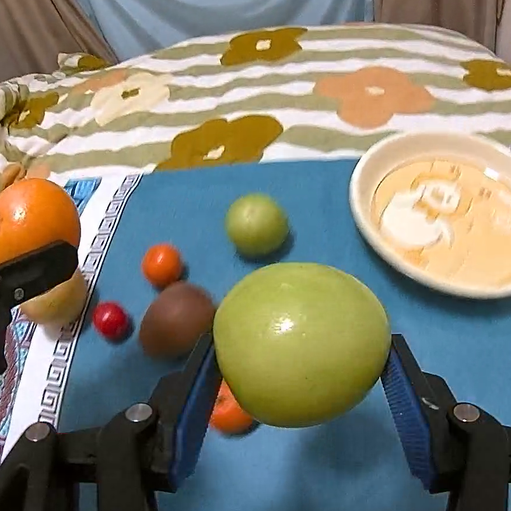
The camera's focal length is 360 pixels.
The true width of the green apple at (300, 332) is 49 mm.
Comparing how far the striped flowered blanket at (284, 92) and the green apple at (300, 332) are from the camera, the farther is the striped flowered blanket.
